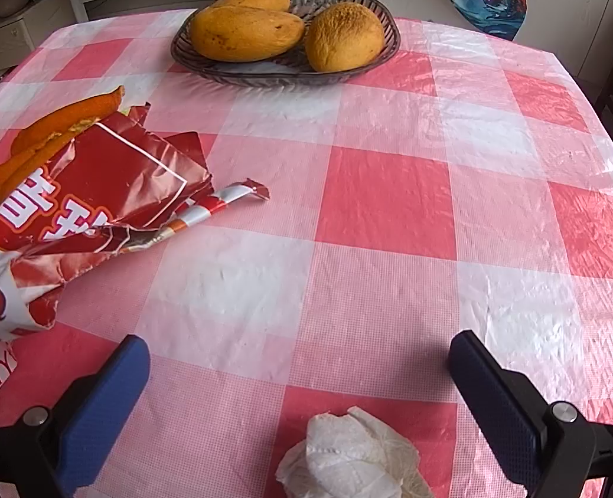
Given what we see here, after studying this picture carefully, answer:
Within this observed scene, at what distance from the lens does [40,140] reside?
5.89 inches

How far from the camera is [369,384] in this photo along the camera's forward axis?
10.7 cm

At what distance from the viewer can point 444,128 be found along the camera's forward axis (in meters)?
0.171

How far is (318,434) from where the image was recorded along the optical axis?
3.45 inches

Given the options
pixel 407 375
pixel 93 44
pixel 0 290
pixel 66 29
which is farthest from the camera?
pixel 66 29

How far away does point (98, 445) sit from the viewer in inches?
2.75

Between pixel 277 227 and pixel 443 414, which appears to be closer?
pixel 443 414

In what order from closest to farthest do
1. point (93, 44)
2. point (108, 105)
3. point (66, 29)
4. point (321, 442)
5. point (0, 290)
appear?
point (0, 290), point (321, 442), point (108, 105), point (93, 44), point (66, 29)

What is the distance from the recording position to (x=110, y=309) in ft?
0.390

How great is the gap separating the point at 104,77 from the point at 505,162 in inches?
10.05

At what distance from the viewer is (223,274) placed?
0.419ft

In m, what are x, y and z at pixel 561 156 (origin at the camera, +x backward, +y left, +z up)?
(-0.164, -0.145, 0.051)

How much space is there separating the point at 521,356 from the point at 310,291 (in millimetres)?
80

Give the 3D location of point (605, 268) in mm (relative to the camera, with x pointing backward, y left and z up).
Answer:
(-125, -138, -10)

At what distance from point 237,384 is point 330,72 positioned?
0.508 ft

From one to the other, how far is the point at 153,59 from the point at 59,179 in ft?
0.446

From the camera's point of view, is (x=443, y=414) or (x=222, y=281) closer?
(x=443, y=414)

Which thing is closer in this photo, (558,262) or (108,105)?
(558,262)

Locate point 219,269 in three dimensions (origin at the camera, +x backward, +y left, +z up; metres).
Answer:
(-0.129, 0.031, -0.007)

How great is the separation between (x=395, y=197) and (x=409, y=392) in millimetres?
79

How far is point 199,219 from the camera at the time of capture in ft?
0.392

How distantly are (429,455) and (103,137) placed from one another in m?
0.167

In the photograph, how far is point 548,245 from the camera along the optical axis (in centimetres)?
13.3
